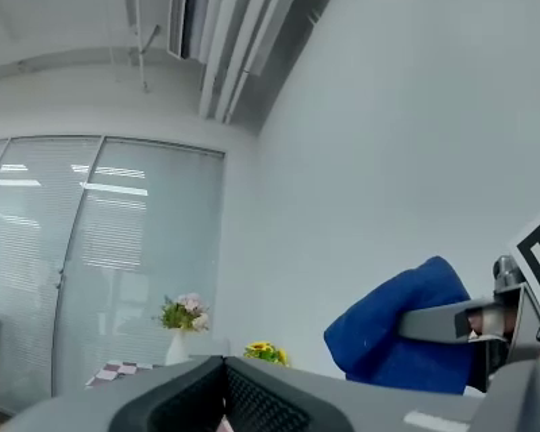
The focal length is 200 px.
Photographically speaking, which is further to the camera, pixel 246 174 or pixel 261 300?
pixel 246 174

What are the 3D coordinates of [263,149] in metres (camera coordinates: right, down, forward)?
(-0.042, -0.582, 1.800)

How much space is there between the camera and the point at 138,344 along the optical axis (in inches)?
37.04

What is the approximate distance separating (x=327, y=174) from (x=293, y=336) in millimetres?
747

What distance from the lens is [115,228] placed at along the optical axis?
1181 mm

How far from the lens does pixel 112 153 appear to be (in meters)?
1.397

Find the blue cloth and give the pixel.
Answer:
[405,366]

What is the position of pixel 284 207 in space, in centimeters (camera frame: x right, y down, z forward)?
(8.5, -5.3, 124.3)

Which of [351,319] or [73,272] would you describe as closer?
[351,319]

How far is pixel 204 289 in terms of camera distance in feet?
4.197

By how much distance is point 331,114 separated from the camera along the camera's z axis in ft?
3.241

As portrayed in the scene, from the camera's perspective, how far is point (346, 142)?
0.859m

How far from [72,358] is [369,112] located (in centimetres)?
205.5

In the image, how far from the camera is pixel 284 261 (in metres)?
1.096

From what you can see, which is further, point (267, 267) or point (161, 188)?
point (161, 188)

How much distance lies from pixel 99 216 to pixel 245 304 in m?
1.253

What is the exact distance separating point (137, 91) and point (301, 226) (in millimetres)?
2117

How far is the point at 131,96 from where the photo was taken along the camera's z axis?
167.1 cm
